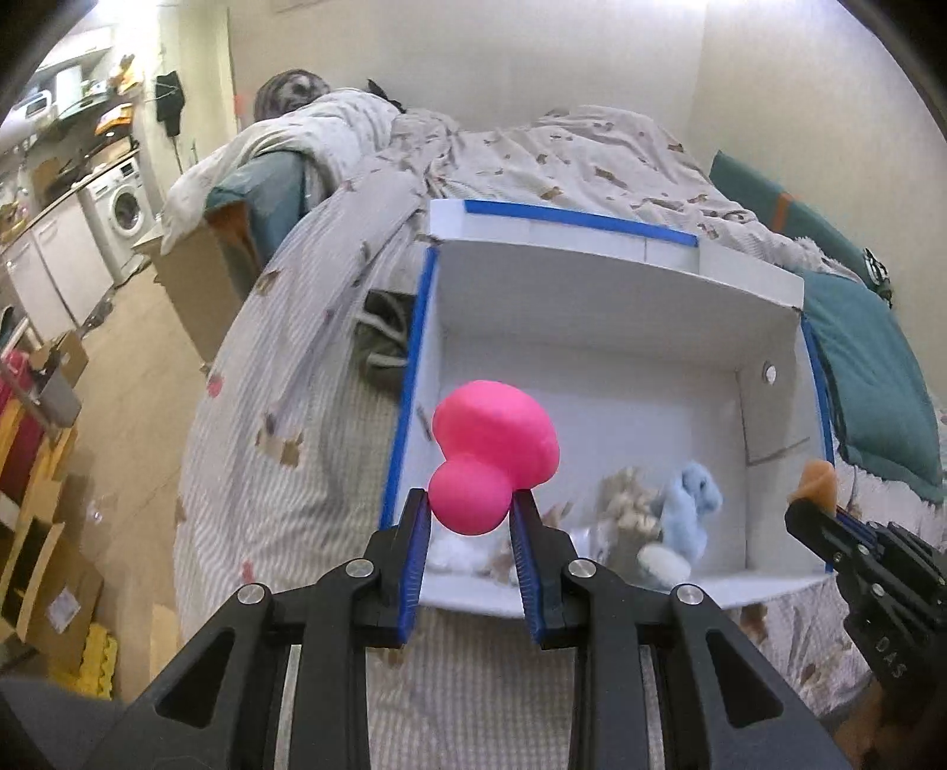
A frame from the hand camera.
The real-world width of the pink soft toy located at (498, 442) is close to 46mm.
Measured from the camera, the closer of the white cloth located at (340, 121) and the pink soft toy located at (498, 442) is the pink soft toy.
